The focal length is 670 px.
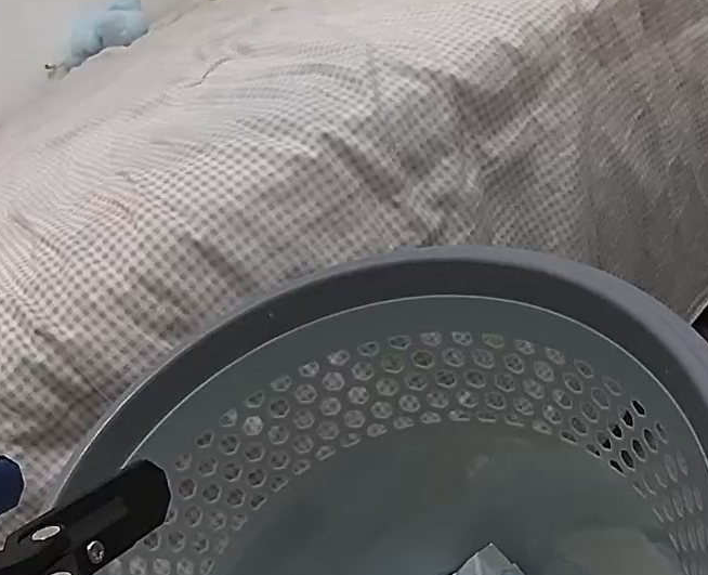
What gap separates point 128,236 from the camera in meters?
0.350

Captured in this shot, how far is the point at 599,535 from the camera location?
0.924ft

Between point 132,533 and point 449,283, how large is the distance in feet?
0.519

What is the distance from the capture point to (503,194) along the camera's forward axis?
0.442 metres

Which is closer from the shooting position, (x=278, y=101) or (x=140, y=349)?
(x=140, y=349)

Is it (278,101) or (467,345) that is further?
(278,101)

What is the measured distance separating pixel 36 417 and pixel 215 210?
0.467ft

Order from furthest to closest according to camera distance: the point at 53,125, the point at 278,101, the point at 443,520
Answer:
the point at 53,125 > the point at 278,101 > the point at 443,520

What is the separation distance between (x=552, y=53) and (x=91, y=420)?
37.6 cm

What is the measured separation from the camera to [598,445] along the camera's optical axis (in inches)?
9.88

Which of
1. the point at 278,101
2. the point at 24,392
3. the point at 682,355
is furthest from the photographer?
the point at 278,101

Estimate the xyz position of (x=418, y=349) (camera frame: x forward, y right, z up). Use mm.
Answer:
(289, 28, -27)

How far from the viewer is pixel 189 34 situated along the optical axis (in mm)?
931

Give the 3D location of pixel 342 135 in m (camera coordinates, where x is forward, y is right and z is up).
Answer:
(0.380, -0.009, 0.088)

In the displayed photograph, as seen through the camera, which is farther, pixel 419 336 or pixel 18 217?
pixel 18 217

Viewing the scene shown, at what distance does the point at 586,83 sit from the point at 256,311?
1.049 feet

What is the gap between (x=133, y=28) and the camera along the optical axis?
4.819 feet

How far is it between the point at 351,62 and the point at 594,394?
0.911 feet

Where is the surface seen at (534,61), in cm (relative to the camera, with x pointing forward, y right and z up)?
(43.5, 11.6, 16.2)

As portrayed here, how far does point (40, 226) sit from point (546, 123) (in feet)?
1.112

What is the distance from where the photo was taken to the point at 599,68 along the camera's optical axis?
472 millimetres

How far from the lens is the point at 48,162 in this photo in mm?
575

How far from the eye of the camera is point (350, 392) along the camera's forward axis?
307mm
